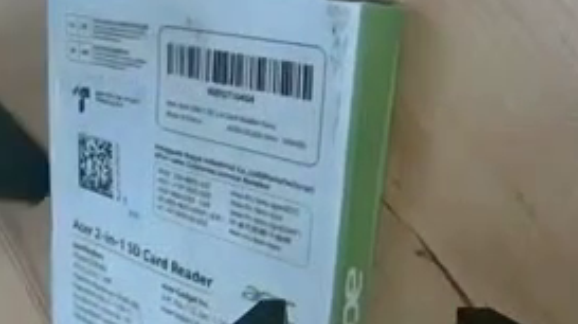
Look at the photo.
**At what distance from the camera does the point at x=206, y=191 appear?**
The point at x=206, y=191 is at a depth of 137 mm.

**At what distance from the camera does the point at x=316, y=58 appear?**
The point at x=316, y=58 is at a depth of 118 mm.

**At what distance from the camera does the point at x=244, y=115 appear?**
The point at x=244, y=115 is at a depth of 129 mm.

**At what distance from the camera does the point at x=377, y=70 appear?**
The point at x=377, y=70 is at a depth of 119 mm.

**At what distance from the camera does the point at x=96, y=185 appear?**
The point at x=96, y=185 is at a depth of 159 mm.

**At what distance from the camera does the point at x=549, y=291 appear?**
The point at x=549, y=291 is at a depth of 110 mm.

